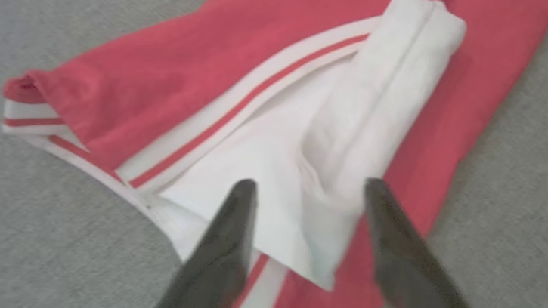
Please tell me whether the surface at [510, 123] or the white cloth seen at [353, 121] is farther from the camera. The surface at [510, 123] is deeper.
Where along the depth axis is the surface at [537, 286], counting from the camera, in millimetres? Close to 147 millimetres.
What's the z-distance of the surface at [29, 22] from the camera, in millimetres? The camera is 206 millimetres from the surface at [29, 22].
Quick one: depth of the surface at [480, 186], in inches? It's roughly 6.3 inches from the lens.
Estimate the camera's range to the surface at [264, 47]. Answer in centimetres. 16.6 centimetres.
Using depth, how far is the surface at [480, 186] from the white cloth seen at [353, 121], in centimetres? Approximately 7.4 centimetres.
